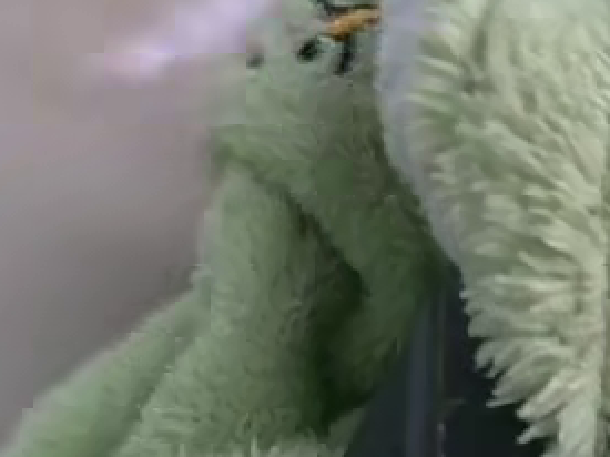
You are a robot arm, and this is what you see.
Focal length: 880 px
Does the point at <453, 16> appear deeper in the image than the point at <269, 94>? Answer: nope
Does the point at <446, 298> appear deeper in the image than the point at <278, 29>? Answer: nope
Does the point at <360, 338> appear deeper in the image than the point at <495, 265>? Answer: yep
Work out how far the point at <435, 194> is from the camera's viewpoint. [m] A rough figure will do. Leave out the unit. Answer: 0.07
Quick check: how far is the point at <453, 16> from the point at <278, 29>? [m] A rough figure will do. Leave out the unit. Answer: 0.05
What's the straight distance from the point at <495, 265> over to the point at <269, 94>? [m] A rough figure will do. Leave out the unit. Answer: 0.06
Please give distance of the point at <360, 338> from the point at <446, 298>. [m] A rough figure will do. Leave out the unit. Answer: 0.04
